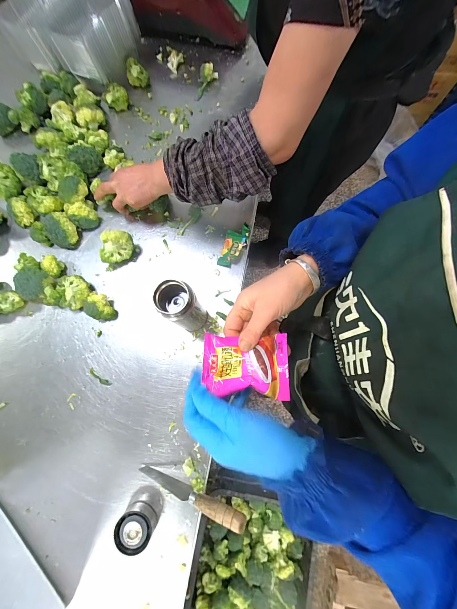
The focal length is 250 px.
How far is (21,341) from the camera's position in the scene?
0.525 metres

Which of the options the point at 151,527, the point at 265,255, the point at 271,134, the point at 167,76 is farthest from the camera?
the point at 265,255

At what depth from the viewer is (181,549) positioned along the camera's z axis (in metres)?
0.433

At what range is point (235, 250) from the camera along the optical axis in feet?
1.738

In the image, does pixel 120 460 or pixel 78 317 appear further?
pixel 78 317

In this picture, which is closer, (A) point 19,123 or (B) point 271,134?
(B) point 271,134

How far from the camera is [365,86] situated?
45.4 centimetres

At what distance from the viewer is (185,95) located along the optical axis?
66.3cm

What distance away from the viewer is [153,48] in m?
0.678

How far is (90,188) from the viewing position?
528mm

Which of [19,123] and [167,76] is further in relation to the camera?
[167,76]

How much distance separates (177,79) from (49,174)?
430 mm

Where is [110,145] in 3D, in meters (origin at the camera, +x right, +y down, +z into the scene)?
(-0.288, -0.388, 0.604)

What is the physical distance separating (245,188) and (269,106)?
0.107 metres

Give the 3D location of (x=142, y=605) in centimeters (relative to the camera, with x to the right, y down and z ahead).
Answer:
(-14.6, 51.4, 42.2)

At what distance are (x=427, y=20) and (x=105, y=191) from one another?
1.991ft

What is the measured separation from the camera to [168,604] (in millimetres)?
417

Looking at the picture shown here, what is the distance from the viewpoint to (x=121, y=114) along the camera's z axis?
2.107ft

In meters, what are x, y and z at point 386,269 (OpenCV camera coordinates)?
(0.150, -0.033, 0.234)

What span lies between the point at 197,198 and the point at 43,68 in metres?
0.634

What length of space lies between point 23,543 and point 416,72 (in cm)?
110.9

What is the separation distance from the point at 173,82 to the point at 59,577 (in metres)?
1.118

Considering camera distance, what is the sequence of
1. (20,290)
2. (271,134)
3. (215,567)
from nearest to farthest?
(271,134), (20,290), (215,567)
